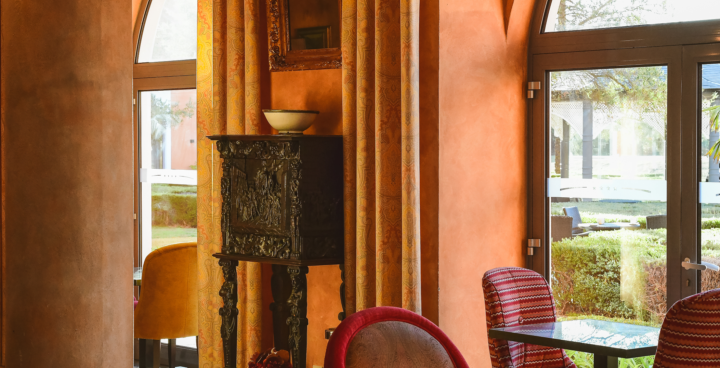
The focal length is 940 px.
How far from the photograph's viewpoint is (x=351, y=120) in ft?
17.6

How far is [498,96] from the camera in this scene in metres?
5.47

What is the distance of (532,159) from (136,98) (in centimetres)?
360

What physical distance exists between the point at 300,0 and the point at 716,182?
8.84 ft

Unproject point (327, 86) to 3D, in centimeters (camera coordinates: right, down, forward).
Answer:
(-20, -60, 581)

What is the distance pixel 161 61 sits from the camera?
754 cm

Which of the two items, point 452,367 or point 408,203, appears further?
point 408,203

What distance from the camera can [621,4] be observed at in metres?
5.28

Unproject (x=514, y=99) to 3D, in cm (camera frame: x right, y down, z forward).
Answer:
(91, -50, 556)

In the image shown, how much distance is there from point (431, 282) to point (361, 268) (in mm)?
400

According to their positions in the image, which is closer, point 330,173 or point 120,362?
point 120,362

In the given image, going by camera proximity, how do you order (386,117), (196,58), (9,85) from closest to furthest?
(9,85)
(386,117)
(196,58)

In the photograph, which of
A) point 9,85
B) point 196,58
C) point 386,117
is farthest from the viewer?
point 196,58

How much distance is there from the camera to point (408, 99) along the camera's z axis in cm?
498

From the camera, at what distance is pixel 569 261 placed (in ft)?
18.0

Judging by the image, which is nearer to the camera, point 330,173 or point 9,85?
point 9,85

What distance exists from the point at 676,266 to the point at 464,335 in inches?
47.6

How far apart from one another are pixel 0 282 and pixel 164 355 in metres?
1.46

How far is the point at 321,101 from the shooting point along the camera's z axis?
5839 millimetres

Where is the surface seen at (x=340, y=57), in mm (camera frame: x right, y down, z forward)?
(-120, -766, 5717)

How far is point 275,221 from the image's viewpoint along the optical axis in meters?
5.37

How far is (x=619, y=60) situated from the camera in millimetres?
5236

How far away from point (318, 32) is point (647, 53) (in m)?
1.96
